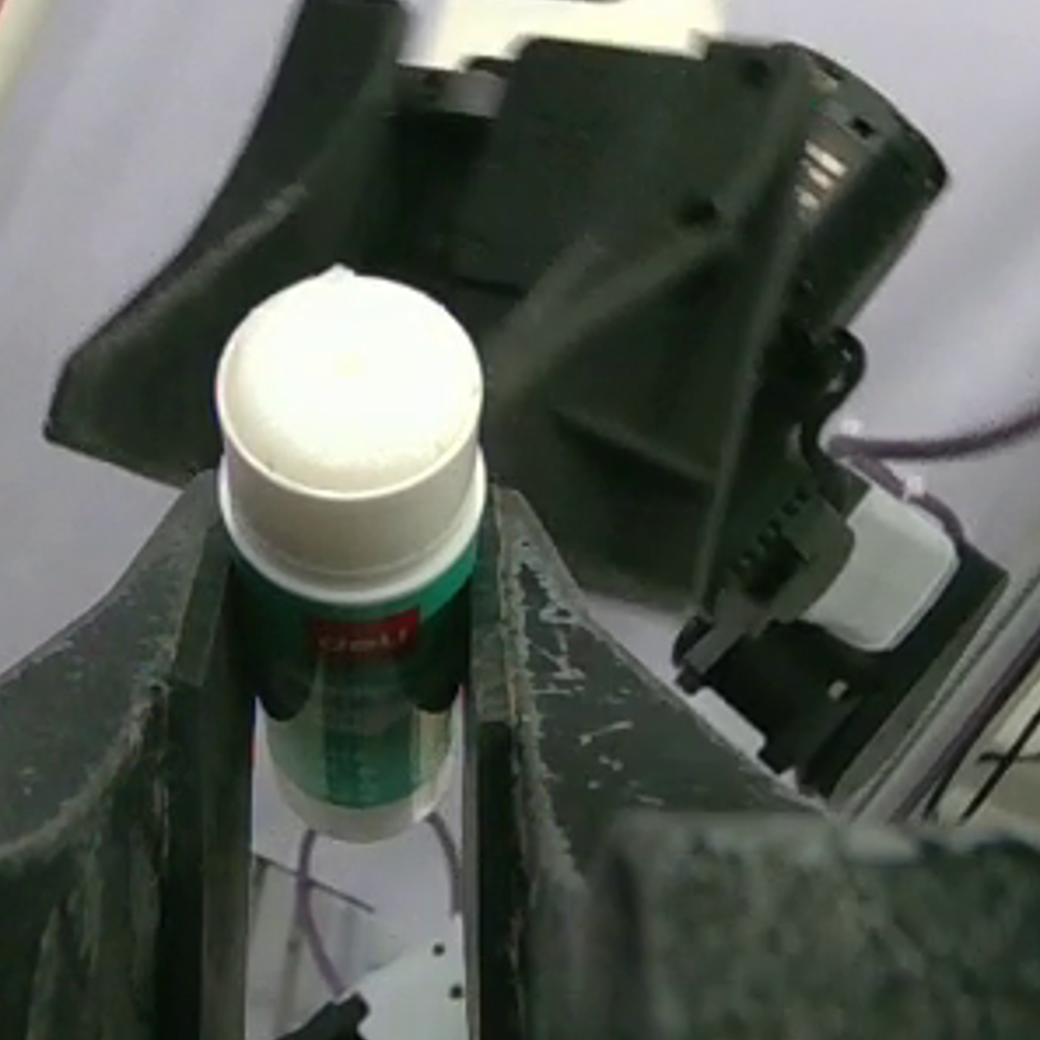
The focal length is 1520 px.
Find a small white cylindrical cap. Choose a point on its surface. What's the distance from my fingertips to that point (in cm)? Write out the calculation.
Where the fingertips would meet: at (378, 509), depth: about 14.9 cm
Small white cylindrical cap: at (348, 365), depth: about 9.7 cm
Ahead = object depth - fingertip depth = 9.7 - 14.9 = -5.2 cm
Right of the fingertips: about 0.0 cm
Down from the fingertips: about -1.5 cm
Straight-line distance = sqrt(ahead^2 + right^2 + down^2) = sqrt((-5.2)^2 + 0.0^2 + (-1.5)^2) = 5.4 cm
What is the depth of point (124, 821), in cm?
7.2
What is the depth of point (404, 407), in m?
0.096
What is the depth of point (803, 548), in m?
0.389
